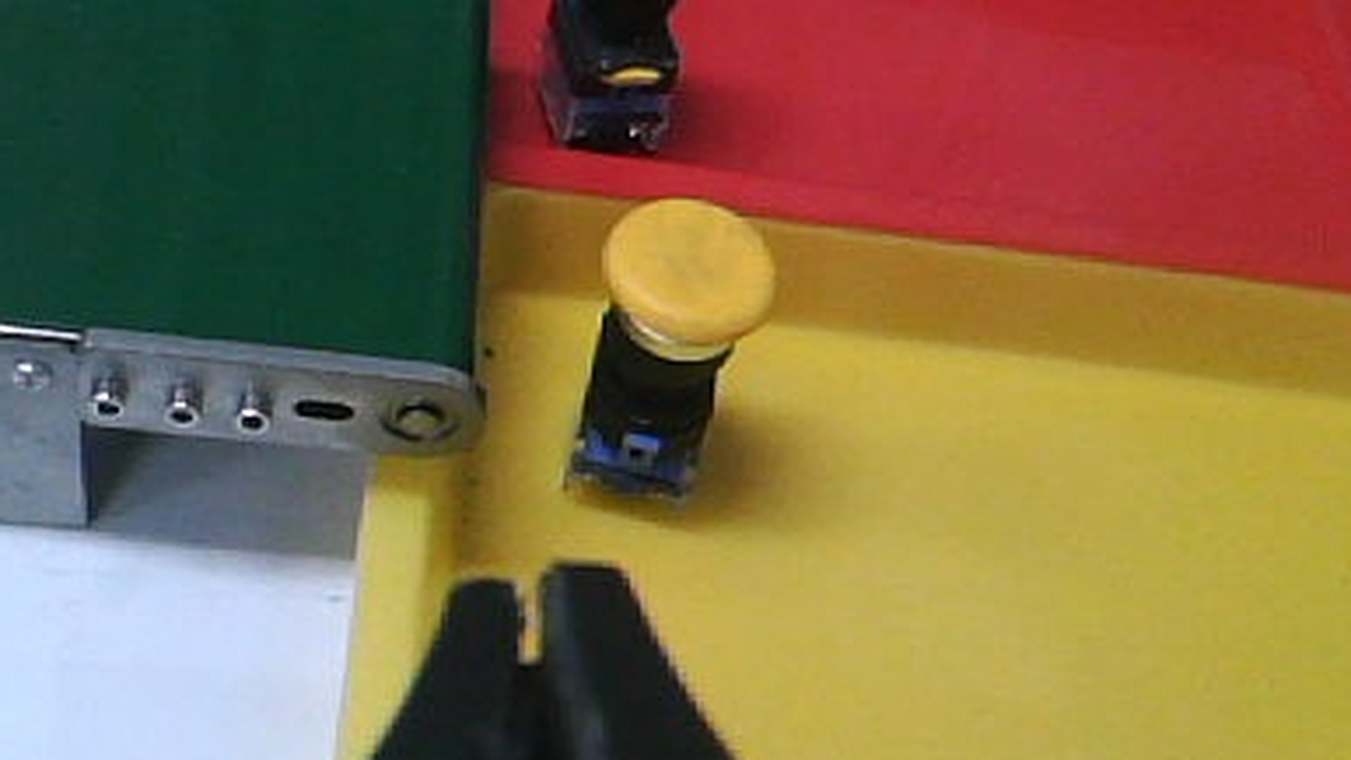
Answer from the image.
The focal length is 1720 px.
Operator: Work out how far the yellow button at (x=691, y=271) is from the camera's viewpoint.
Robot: about 14.3 inches
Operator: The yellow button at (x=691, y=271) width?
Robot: about 1.4 inches
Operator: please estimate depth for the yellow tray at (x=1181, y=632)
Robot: about 16.3 inches
